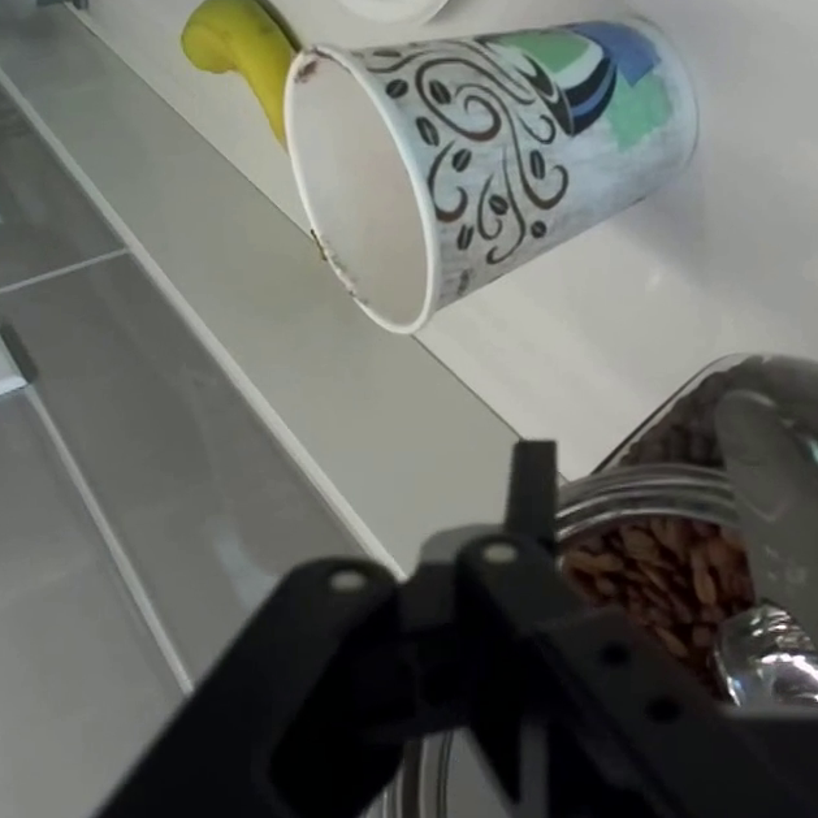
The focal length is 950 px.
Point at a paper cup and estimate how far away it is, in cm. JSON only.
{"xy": [479, 143], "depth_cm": 26.5}
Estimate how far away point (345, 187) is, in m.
0.319
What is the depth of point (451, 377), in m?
0.557
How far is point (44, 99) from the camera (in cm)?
85.1
